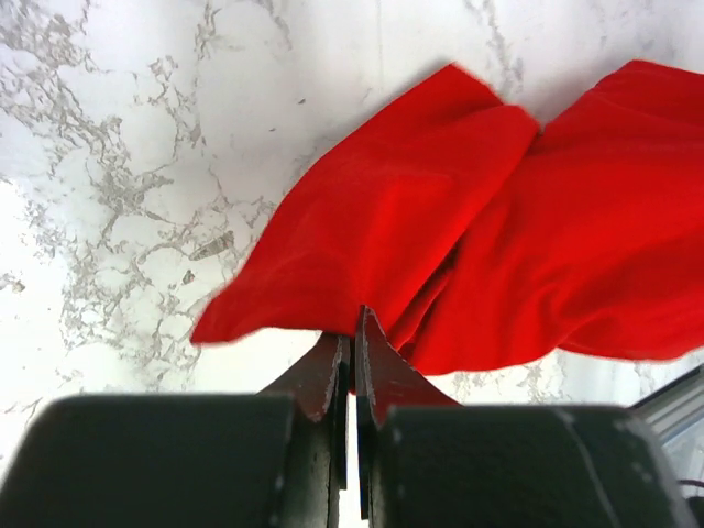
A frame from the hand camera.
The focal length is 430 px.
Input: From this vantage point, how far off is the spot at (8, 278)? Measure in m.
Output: 0.193 metres
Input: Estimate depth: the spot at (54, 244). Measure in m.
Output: 0.198 metres
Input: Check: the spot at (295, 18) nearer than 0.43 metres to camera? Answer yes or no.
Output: yes
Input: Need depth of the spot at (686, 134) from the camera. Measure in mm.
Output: 260 millimetres
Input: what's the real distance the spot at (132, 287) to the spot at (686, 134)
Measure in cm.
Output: 33.2 centimetres
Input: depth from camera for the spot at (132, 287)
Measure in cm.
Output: 21.9 centimetres
